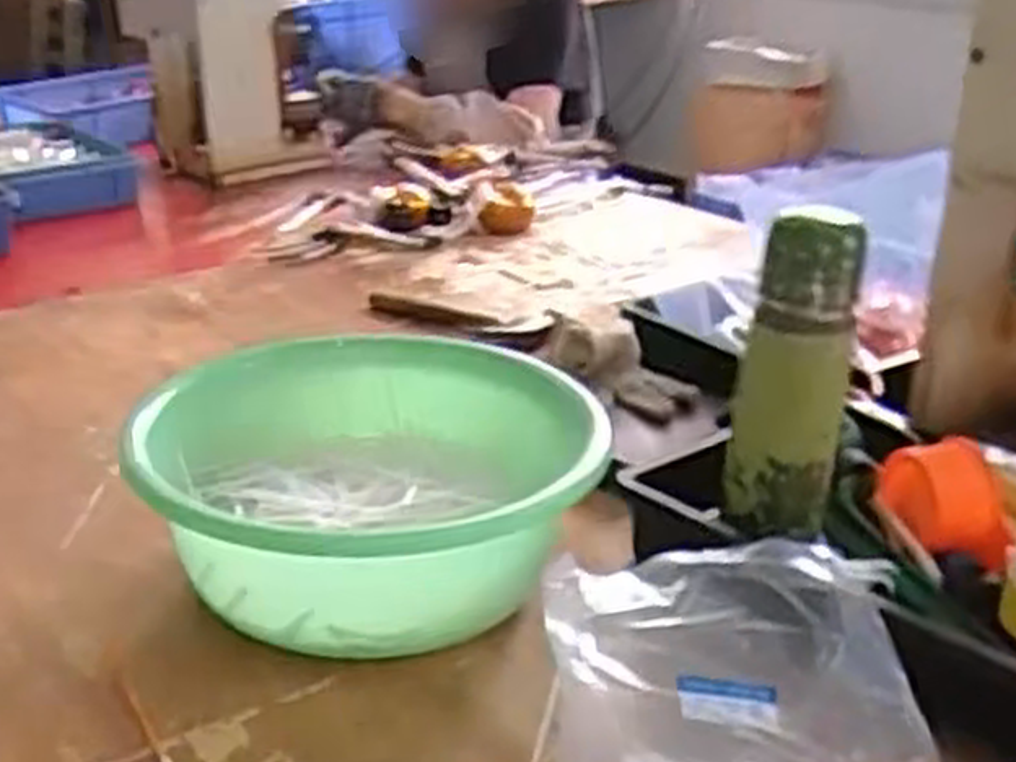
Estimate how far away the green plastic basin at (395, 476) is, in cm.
90.2
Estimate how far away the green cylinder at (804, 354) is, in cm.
83.8
